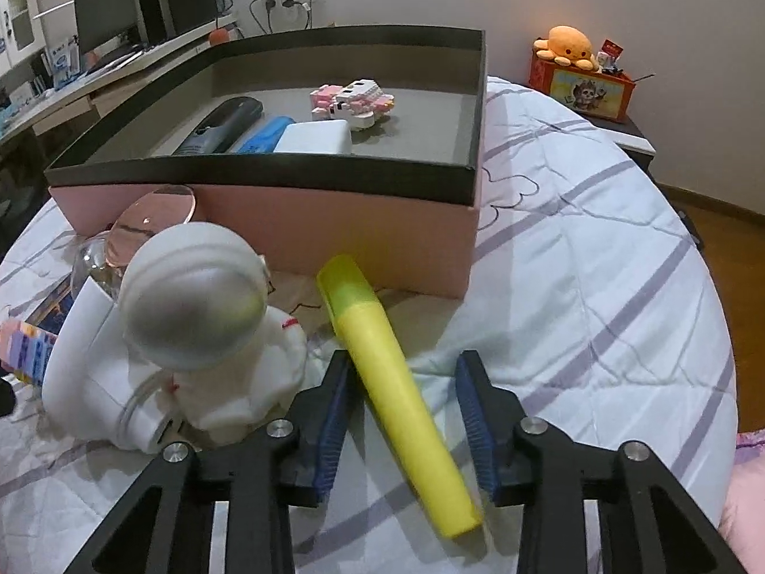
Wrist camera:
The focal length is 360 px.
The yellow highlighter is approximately 14 mm in width.
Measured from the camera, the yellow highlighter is 114 mm away.
